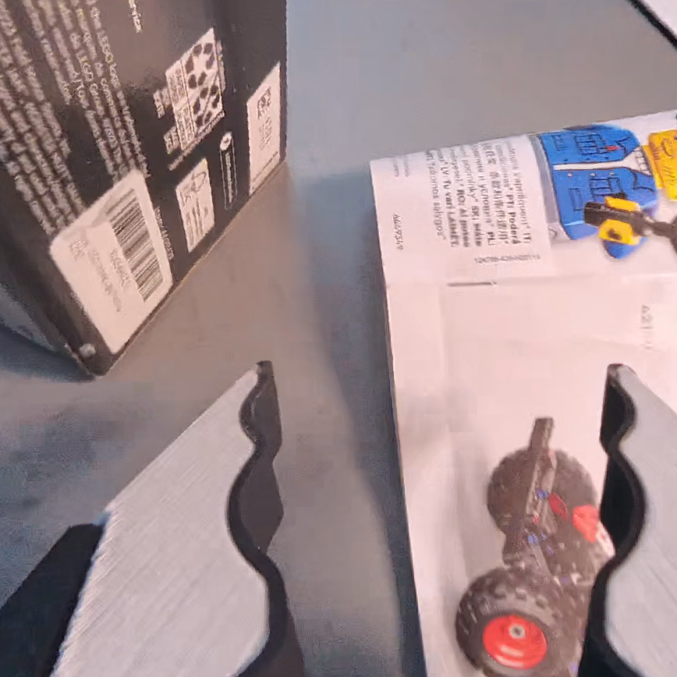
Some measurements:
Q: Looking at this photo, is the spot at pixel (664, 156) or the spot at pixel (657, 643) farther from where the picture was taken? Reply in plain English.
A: The spot at pixel (664, 156), I'd say.
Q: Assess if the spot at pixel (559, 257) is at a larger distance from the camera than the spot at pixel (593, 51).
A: No
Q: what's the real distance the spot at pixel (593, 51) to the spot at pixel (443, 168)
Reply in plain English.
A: Somewhere around 10.6 cm.
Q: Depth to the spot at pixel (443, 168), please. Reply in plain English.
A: About 19.7 cm.
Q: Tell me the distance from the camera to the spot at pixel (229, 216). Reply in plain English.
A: I'd estimate 20.1 cm.
